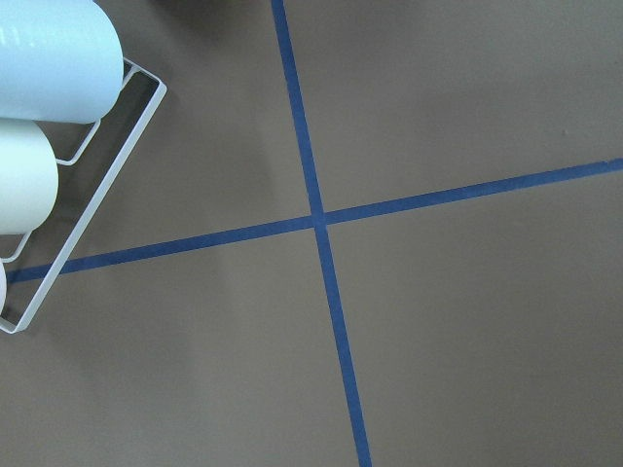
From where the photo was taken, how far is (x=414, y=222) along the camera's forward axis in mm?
357

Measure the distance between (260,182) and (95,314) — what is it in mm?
170

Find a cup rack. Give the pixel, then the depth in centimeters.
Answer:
[98, 201], 36.2 centimeters

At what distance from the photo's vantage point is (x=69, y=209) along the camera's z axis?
364mm

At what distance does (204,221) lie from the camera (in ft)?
1.188

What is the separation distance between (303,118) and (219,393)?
0.751 feet

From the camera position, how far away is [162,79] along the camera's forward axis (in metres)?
0.364

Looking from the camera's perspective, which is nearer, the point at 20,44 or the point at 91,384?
the point at 20,44

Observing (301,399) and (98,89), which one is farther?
(301,399)

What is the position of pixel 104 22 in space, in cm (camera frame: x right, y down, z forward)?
(-11.5, -11.8, 24.9)

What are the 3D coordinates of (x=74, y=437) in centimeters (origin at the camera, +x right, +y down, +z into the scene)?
(-19.1, 16.2, 36.3)

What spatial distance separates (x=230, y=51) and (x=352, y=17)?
10.2cm

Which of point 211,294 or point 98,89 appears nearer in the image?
point 98,89

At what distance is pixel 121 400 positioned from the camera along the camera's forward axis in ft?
1.189

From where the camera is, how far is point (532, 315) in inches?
13.90

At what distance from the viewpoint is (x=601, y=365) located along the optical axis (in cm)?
35.1

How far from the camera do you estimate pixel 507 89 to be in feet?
1.168

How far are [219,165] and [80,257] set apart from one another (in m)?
0.134
